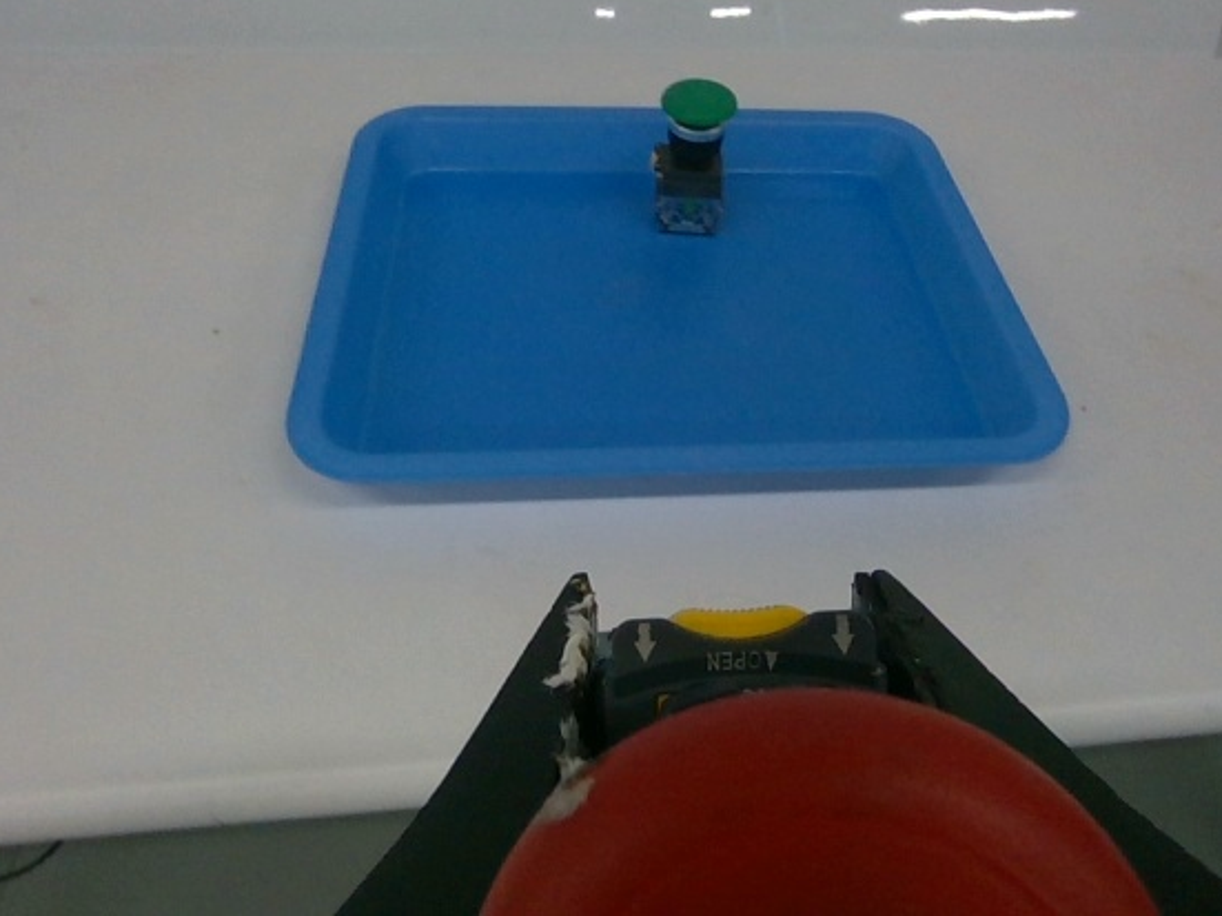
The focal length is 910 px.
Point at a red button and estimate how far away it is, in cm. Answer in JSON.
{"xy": [812, 815], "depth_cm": 6.3}
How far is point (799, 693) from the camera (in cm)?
7.3
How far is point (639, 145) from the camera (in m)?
0.514
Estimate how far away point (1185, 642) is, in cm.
35.0
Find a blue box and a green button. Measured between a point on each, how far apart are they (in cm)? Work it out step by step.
Blue box: pixel (475, 446), depth ≈ 38.3 cm
Green button: pixel (695, 151), depth ≈ 45.3 cm
Difference across the image ≈ 17.5 cm
Depth difference = 45.3 - 38.3 = 7.0 cm
Total distance = √(difference across the image² + depth difference²) = √(17.5² + 7.0²) = 18.8 cm
